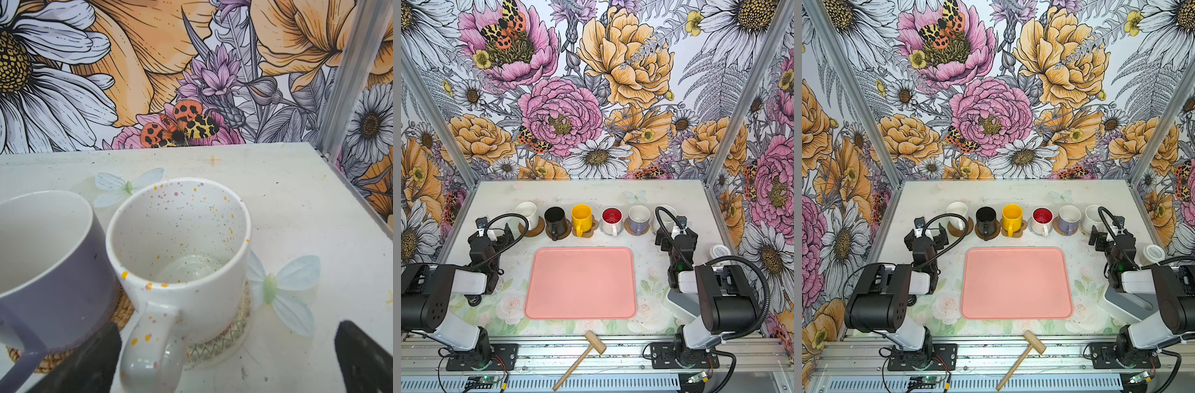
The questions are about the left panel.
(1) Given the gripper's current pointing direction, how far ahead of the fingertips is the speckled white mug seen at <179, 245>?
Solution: 10.8 centimeters
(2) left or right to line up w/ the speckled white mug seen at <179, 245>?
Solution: left
